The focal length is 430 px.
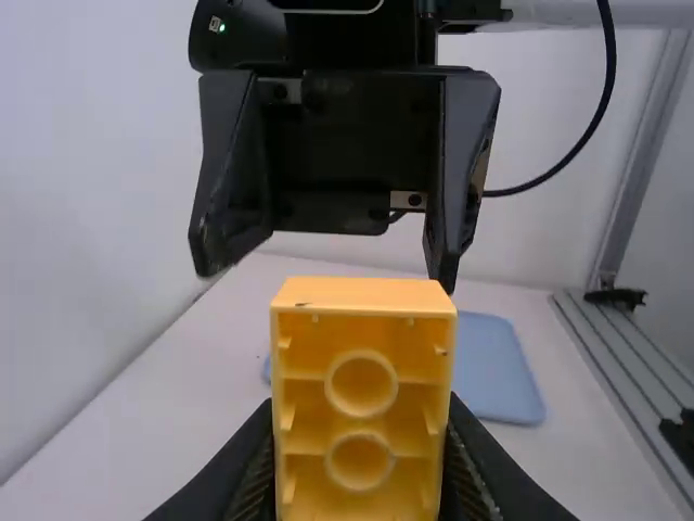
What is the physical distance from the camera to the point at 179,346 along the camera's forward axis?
0.629 metres

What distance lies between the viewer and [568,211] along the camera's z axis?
852mm

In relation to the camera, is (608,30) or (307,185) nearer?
(307,185)

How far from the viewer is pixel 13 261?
0.414m

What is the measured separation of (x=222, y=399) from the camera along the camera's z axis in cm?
53.4

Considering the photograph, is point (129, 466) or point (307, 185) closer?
point (307, 185)

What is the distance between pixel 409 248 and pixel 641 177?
46.1cm

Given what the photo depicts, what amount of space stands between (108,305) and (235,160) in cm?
52.3

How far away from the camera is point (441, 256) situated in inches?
4.41

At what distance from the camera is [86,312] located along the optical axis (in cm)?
51.7

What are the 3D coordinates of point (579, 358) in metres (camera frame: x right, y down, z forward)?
(0.370, 0.156, 0.698)

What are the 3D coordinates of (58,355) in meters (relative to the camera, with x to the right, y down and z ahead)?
(-0.342, 0.104, 0.480)

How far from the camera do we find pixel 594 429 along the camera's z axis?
543 millimetres

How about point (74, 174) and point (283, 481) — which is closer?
point (283, 481)

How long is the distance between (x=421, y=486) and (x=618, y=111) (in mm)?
890

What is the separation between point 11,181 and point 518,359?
68.3 centimetres

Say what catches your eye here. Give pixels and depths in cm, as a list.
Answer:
- block (363, 396): 7.9 cm

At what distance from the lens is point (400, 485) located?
0.080 m
